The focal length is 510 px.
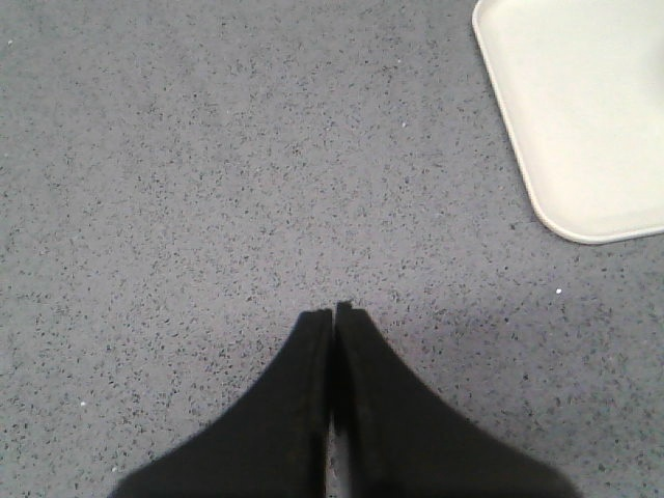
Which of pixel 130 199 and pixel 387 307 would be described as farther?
pixel 130 199

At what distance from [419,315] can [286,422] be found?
0.820ft

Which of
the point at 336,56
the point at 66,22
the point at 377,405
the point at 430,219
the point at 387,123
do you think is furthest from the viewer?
the point at 66,22

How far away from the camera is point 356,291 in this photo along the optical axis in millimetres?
328

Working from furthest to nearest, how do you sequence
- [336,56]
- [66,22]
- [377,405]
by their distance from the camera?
[66,22] → [336,56] → [377,405]

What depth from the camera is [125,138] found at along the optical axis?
419mm

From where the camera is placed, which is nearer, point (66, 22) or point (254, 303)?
point (254, 303)

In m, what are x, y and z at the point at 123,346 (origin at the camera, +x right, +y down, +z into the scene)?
(-0.139, 0.080, 0.340)

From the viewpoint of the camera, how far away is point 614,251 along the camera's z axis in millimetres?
309

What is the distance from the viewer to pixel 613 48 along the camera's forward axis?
1.217 ft

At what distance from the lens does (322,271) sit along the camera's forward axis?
338mm

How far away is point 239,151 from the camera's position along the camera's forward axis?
393 mm

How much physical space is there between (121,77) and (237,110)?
0.121 meters

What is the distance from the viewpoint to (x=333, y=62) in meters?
0.415

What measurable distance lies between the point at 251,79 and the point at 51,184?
0.182m

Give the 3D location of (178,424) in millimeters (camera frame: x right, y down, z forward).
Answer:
(-94, 121, 311)

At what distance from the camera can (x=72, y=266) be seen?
0.375 m

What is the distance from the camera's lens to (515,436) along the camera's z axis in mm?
277

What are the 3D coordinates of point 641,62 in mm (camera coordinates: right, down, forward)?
(218, -115, 362)

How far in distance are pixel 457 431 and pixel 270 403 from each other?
0.092 feet

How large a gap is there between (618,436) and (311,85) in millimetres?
312

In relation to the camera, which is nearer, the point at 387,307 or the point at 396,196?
the point at 387,307

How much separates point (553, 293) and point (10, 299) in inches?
14.61
